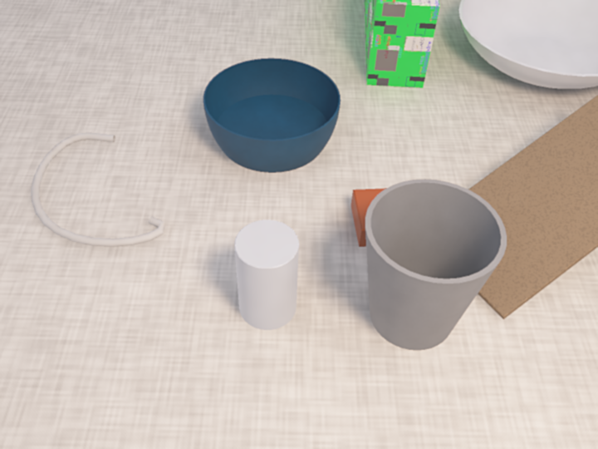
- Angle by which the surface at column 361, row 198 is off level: 0 deg
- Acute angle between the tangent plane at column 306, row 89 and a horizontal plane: 76 deg
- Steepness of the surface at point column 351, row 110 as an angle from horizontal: 0 deg
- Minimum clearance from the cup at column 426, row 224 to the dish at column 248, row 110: 0.112 m
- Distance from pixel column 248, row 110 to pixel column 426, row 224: 0.212 m
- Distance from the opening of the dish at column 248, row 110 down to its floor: 0.032 m
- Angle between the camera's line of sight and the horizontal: 48 deg
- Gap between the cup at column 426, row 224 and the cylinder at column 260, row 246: 0.039 m
